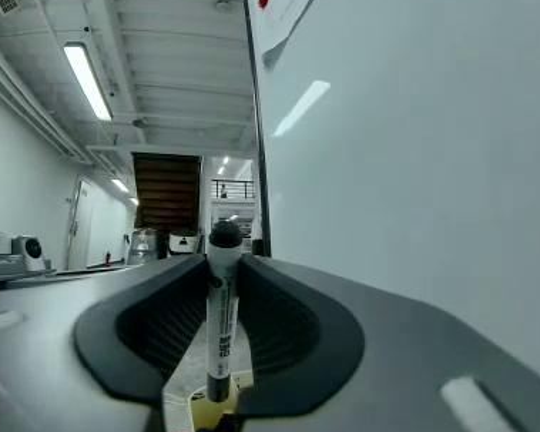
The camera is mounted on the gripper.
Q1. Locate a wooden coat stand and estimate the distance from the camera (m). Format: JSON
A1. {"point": null, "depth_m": null}

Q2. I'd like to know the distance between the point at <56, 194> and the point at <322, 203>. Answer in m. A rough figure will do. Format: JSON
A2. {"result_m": 4.2}

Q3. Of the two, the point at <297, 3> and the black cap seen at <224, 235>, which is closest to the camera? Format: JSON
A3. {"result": "black cap seen at <224, 235>"}

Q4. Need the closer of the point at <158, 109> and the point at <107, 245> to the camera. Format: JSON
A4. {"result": "point at <158, 109>"}

